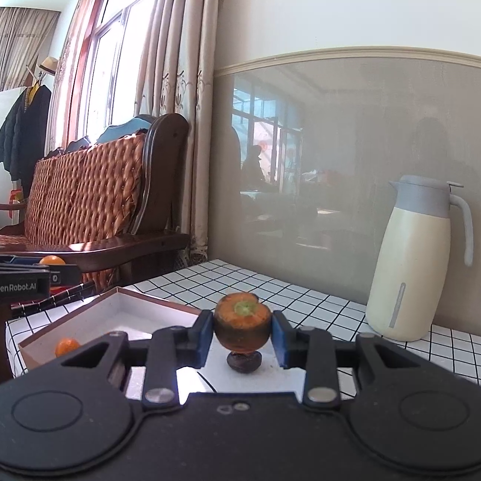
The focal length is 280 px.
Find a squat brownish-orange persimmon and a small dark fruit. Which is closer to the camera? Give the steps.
Squat brownish-orange persimmon: at (242, 328), depth ≈ 12.7 cm
Small dark fruit: at (244, 362), depth ≈ 31.8 cm
Comparison: 12.7 < 31.8
Answer: squat brownish-orange persimmon
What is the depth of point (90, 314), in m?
0.366
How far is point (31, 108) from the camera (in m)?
1.548
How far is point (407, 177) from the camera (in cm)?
37.0
